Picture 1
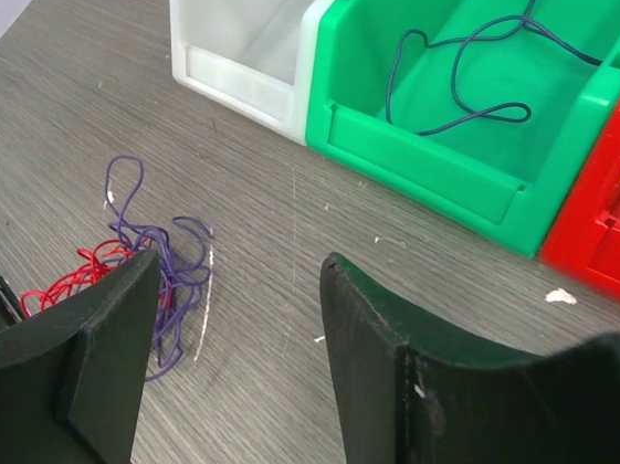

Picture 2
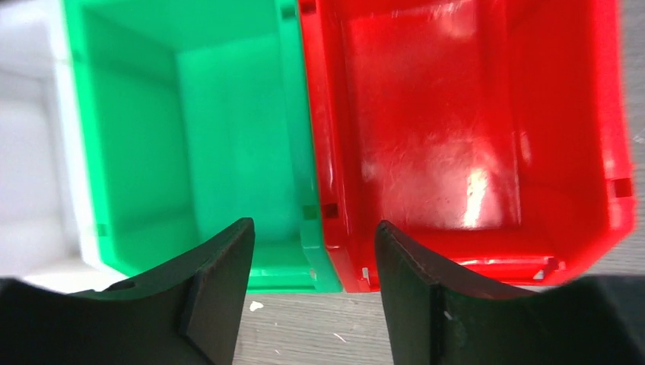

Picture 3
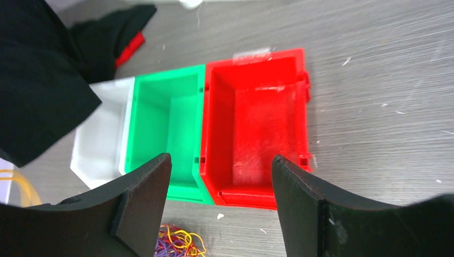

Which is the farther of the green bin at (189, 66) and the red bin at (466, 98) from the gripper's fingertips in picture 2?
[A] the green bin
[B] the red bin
[A] the green bin
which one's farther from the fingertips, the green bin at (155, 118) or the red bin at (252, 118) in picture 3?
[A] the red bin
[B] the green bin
[B] the green bin
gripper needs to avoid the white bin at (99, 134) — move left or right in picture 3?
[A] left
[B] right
[B] right
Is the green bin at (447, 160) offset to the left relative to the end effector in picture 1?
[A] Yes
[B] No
[B] No
